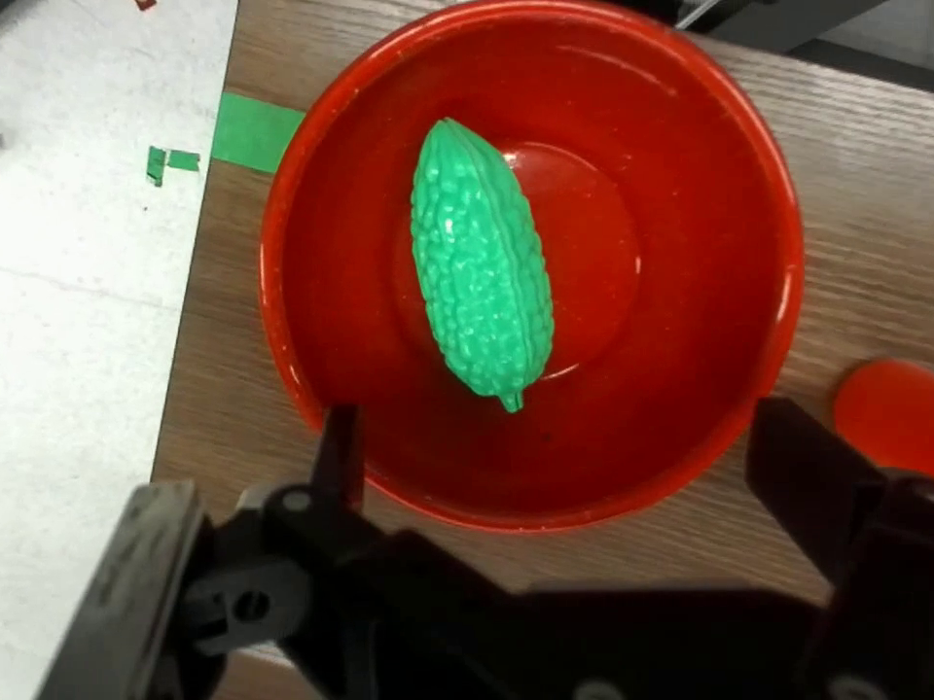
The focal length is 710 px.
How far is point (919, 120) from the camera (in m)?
0.243
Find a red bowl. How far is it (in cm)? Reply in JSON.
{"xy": [619, 120], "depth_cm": 22.9}
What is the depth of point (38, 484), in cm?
107.6
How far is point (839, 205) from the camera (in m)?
0.251
